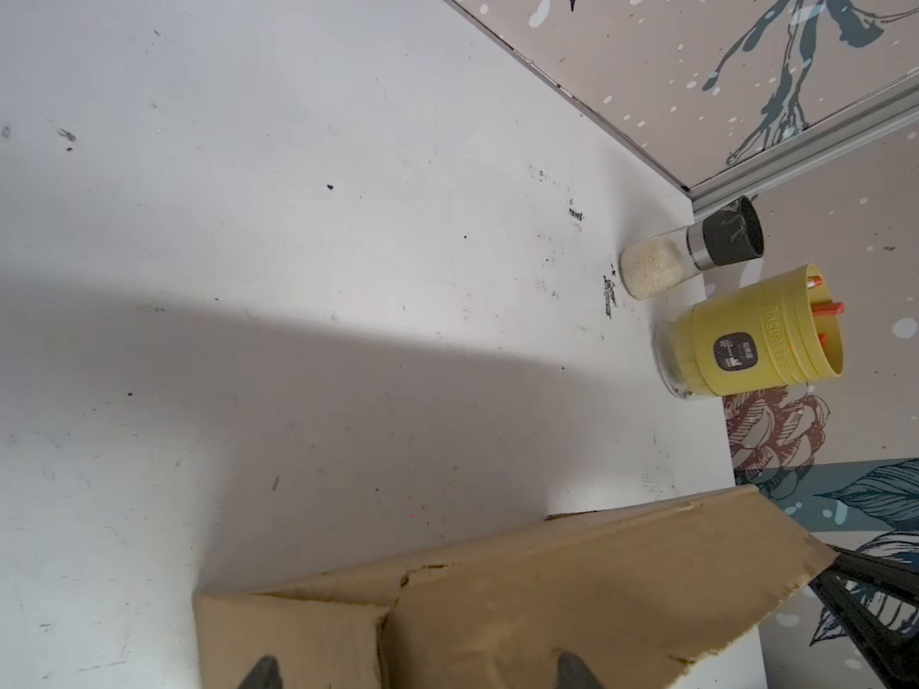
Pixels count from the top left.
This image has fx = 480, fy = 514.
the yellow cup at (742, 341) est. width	4.1 inches
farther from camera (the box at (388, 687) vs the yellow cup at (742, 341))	the yellow cup
